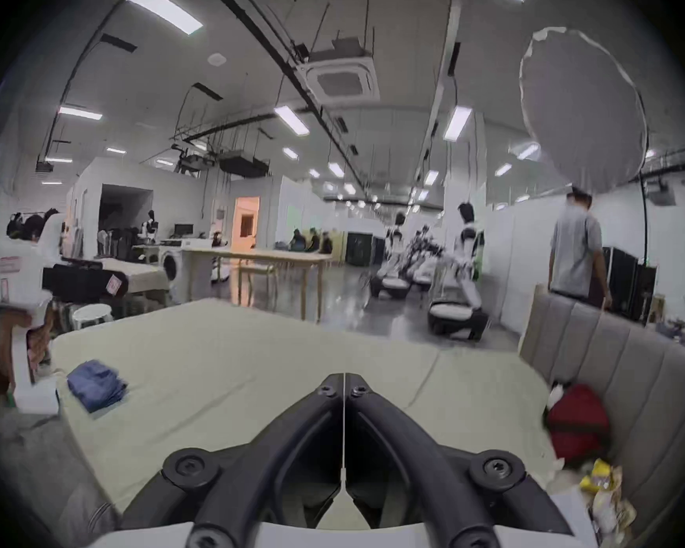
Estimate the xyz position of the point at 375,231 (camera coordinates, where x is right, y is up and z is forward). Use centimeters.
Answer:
(124.8, 159.7, 825.4)

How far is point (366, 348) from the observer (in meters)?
0.963

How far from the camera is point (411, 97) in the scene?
4.587 meters

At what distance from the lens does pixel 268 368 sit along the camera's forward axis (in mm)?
710

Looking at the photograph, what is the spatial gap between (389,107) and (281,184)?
4.217m

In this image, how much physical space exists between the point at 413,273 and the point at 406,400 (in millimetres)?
4603

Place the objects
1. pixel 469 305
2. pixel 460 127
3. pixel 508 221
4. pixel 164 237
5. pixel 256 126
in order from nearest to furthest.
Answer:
1. pixel 469 305
2. pixel 508 221
3. pixel 460 127
4. pixel 164 237
5. pixel 256 126

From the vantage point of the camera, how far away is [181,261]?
7.644 feet

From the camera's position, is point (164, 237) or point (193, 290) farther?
point (164, 237)

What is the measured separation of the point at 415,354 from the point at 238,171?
7.824 meters

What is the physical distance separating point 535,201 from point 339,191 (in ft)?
23.844

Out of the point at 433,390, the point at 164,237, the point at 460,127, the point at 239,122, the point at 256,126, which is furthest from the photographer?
the point at 256,126

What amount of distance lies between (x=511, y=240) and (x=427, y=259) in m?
2.254

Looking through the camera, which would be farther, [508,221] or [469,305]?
[508,221]

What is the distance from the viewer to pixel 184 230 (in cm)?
621.7

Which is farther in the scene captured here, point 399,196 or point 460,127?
point 399,196

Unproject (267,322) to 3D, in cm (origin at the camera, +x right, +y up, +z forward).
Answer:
(-41.2, -26.1, 115.7)

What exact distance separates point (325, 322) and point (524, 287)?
2.614 m

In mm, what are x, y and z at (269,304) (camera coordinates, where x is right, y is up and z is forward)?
(-1049, -438, 3075)

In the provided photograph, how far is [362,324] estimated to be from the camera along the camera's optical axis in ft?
8.731

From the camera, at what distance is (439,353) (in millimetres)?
942

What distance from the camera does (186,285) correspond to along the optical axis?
7.990 ft

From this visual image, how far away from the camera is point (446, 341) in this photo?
2174 millimetres
